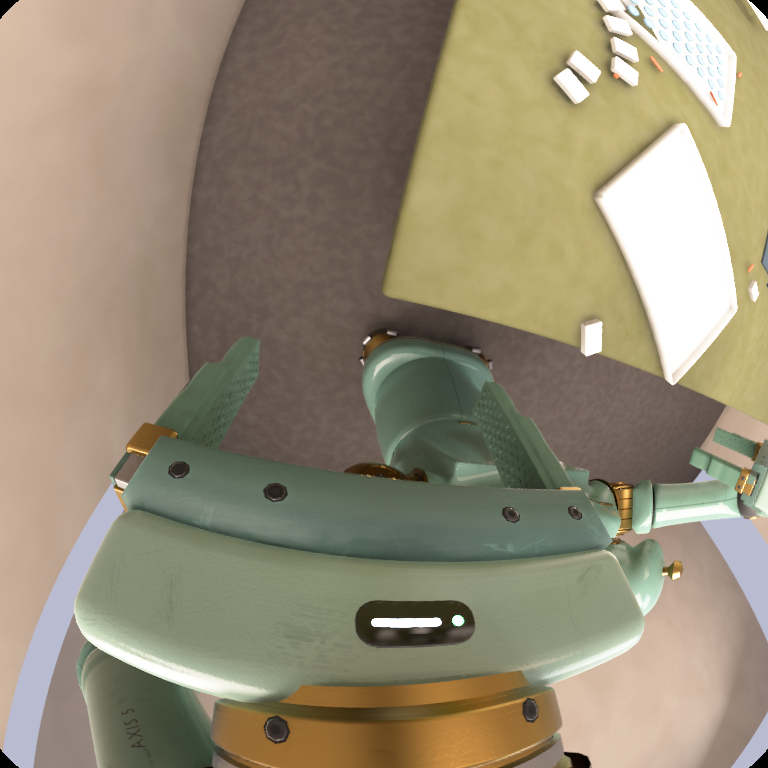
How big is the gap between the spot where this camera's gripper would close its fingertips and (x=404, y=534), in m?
0.10

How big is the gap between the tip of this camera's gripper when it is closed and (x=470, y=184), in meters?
0.33

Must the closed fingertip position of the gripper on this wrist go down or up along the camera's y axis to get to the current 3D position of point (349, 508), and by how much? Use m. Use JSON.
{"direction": "down", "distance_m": 0.027}

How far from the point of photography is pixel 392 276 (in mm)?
398

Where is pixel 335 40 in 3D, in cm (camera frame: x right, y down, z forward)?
(-16.8, -118.8, 63.2)

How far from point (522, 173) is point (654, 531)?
2669 mm

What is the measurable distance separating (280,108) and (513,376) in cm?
142.6

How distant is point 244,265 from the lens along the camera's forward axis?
3.453ft

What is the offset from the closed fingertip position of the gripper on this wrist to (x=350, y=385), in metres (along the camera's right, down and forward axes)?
(-0.135, 0.009, 1.180)

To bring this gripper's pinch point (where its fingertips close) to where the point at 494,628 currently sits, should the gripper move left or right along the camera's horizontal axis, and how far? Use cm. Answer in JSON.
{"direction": "right", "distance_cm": 2.3}

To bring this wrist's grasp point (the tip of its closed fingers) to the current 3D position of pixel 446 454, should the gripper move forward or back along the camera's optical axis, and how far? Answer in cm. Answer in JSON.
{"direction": "forward", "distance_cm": 33.4}

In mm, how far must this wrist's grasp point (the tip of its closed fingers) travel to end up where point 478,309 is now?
320

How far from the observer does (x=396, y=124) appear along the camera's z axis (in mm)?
827

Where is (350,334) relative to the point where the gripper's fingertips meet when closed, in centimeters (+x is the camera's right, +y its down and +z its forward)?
(-12.4, -18.8, 106.5)

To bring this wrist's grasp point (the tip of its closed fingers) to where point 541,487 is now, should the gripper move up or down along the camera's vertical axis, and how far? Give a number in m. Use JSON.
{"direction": "down", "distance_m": 0.038}

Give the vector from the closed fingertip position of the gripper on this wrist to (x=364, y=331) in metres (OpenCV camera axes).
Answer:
(-0.070, -0.199, 1.061)

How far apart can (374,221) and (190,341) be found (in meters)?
0.90

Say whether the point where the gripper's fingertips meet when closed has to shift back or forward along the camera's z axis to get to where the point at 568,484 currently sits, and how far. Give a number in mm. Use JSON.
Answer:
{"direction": "back", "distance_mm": 57}

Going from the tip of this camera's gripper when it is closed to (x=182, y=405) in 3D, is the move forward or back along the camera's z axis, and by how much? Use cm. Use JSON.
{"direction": "back", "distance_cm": 6.6}

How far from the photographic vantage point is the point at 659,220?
0.34 meters
